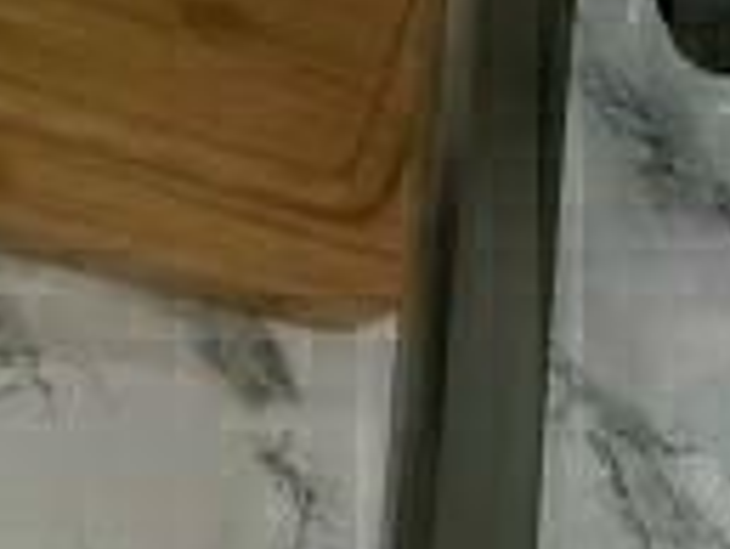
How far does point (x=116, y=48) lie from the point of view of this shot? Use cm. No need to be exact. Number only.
30
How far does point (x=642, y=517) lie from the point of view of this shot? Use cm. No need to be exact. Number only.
33
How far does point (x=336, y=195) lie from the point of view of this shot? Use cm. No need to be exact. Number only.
31
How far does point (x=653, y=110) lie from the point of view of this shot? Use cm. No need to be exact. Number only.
36
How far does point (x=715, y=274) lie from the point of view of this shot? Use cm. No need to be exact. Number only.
35
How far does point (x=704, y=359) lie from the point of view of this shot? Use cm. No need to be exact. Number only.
35
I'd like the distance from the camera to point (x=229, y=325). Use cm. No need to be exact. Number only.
31
